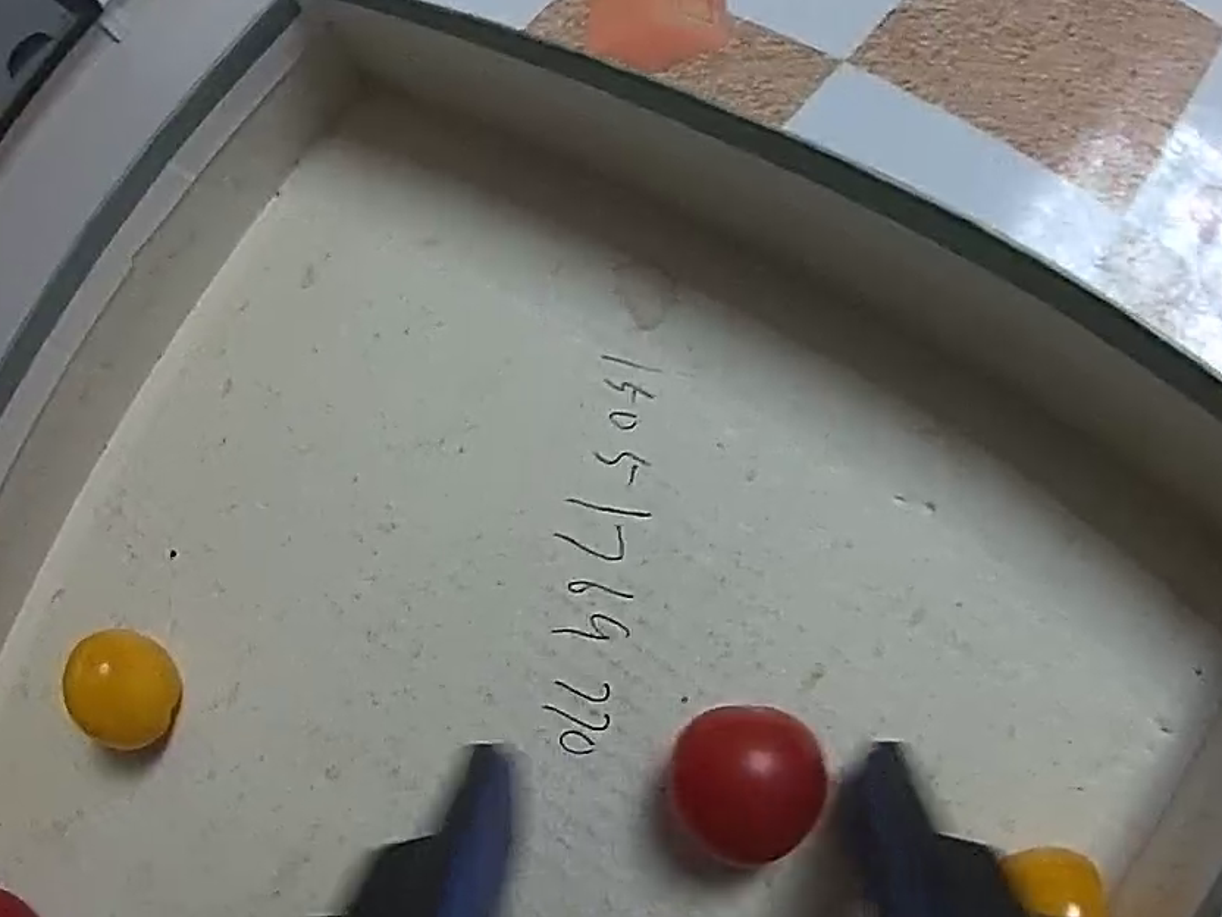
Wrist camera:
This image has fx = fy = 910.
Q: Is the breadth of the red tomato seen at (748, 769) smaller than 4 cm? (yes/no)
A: Yes
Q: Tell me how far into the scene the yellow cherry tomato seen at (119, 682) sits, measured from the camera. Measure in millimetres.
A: 131 mm
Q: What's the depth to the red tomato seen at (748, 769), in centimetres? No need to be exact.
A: 11 cm
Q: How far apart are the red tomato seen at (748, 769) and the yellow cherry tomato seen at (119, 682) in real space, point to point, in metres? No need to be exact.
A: 0.11 m
